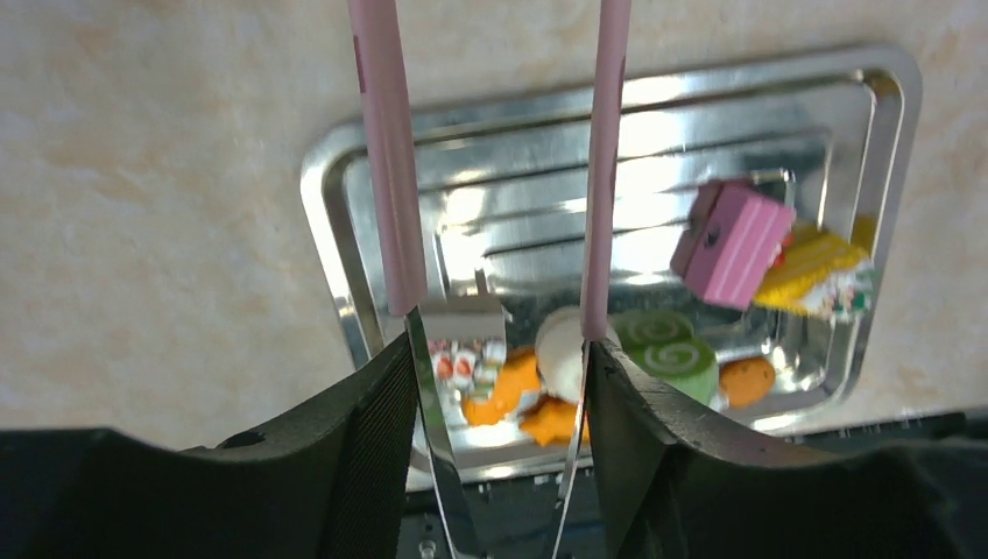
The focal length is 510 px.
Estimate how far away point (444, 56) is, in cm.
25.8
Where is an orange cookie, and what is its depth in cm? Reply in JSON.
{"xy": [746, 375], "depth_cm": 35.6}
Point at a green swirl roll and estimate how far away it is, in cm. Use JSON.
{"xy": [680, 361], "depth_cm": 32.3}
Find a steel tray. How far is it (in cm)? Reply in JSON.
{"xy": [797, 122], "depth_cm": 29.0}
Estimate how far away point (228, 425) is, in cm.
34.1
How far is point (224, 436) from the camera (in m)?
0.344
